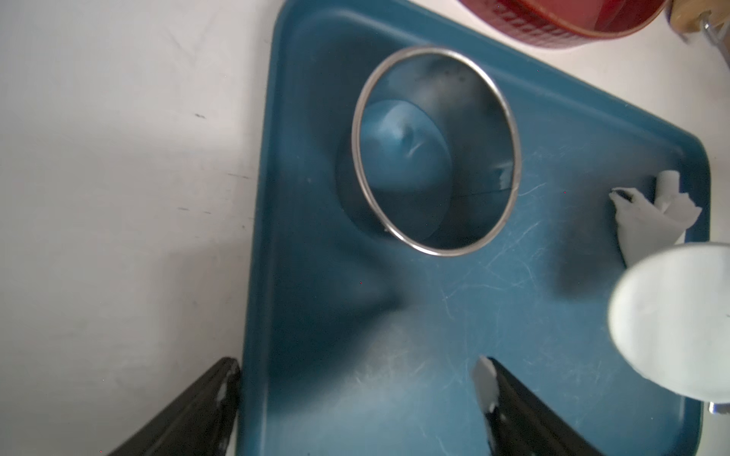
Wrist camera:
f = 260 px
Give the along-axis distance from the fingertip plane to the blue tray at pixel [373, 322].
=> ~2.6 centimetres.
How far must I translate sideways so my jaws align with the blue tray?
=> 0.6 centimetres right.
